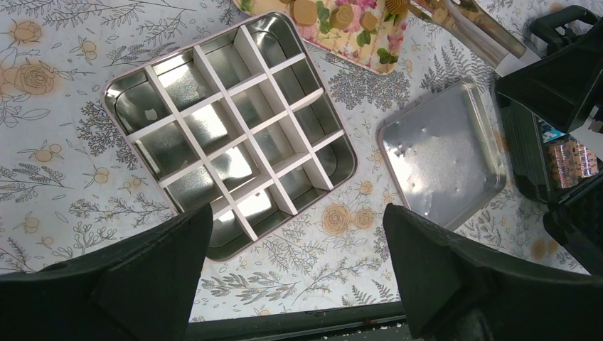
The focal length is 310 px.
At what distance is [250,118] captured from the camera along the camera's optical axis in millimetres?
333

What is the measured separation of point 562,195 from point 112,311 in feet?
1.92

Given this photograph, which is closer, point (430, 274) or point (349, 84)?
point (430, 274)

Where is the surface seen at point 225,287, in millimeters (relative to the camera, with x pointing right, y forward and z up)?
(-85, 334, -125)

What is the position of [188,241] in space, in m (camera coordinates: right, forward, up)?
(-0.045, 0.119, -0.027)

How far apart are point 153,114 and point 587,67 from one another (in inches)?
14.12

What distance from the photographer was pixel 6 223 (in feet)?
0.86

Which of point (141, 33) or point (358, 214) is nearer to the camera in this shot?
point (141, 33)

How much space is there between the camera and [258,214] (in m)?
0.34

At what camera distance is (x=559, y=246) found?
1.808ft

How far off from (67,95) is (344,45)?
0.959ft

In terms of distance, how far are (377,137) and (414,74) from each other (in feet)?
0.34

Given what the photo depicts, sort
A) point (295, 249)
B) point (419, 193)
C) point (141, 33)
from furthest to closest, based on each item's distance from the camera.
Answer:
point (419, 193)
point (295, 249)
point (141, 33)

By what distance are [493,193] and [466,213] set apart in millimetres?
61

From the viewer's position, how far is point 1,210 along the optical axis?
26.1 centimetres

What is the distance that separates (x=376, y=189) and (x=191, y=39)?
0.908 ft

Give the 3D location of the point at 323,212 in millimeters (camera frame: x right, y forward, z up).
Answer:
(25, 373, -47)

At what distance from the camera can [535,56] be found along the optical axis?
0.29m

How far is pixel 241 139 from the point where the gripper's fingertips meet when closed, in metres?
0.15

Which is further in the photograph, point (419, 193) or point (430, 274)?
point (419, 193)

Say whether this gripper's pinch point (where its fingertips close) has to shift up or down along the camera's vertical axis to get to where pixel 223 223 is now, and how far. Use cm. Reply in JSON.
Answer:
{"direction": "down", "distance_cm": 3.3}

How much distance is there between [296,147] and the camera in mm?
331

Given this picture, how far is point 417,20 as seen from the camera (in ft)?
1.34

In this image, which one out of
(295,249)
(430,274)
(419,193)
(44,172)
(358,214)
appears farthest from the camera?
(419,193)

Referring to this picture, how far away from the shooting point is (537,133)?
431 millimetres

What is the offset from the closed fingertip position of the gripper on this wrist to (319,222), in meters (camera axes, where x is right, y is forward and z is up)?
(0.022, 0.222, -0.041)

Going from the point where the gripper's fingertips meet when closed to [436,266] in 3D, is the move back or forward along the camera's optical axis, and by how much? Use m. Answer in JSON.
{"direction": "back", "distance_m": 0.056}
